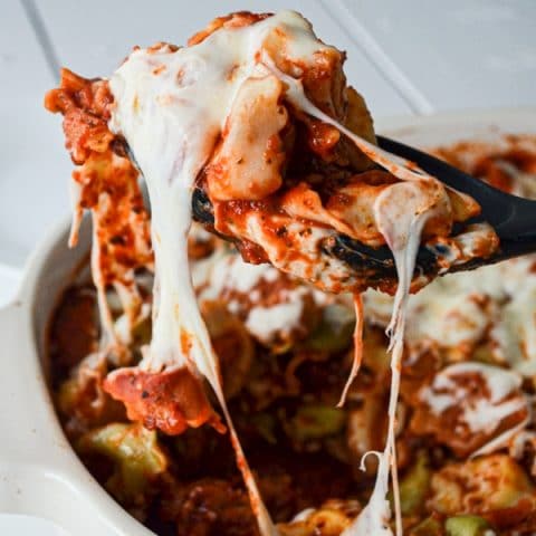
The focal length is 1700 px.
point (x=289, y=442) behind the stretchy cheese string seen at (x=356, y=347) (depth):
6 inches.
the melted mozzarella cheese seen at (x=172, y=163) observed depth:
22 inches.
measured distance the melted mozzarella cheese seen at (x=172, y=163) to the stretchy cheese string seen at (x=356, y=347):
3 inches.
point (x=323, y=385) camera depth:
28 inches.
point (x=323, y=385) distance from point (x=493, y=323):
3 inches.
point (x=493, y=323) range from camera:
28 inches.
